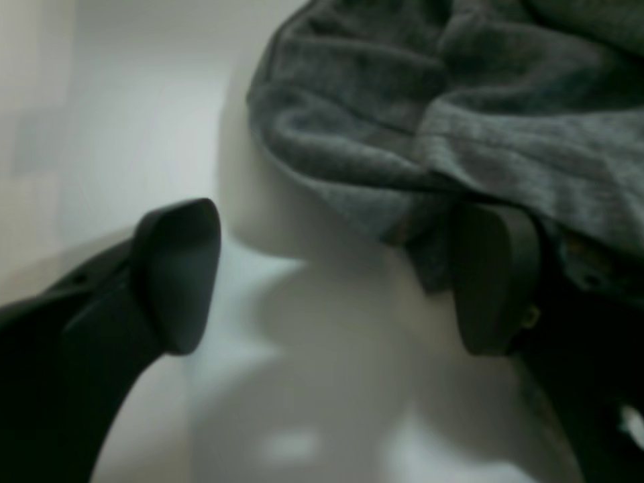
the point at <68, 154> depth from viewpoint	0.121 m
camera range to the point at <127, 131>	0.126 m
farthest of the point at <430, 150> and the point at <254, 249>	the point at <254, 249>
